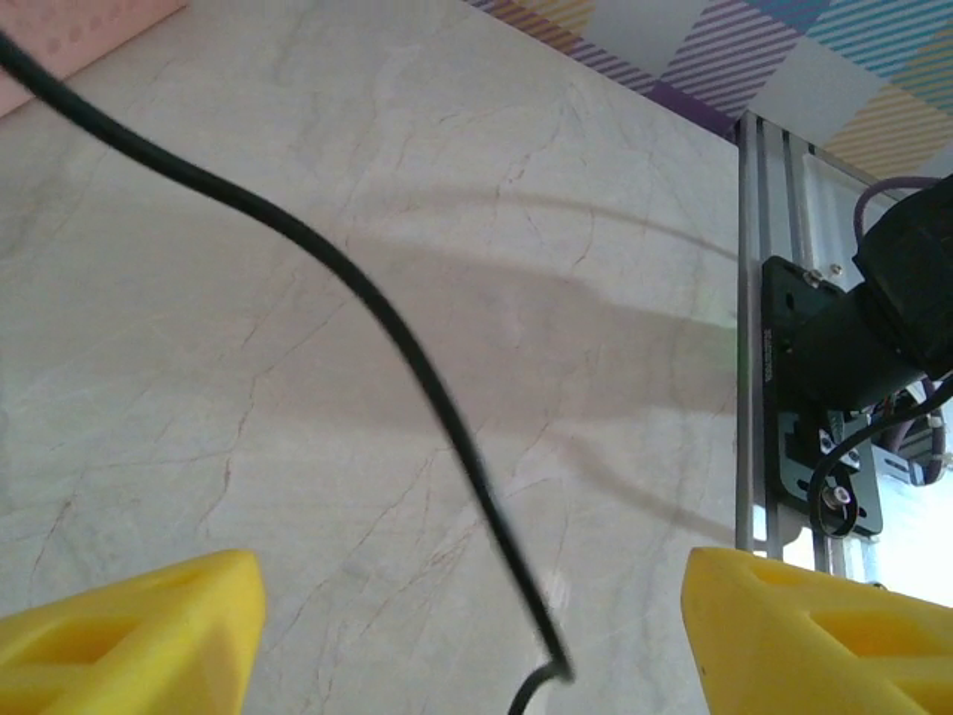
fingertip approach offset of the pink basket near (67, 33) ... 26.1 centimeters
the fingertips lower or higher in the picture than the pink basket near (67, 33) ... Lower
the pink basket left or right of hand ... Left
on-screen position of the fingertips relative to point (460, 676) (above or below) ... Above
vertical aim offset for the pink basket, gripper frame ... Up by 9.2 centimeters
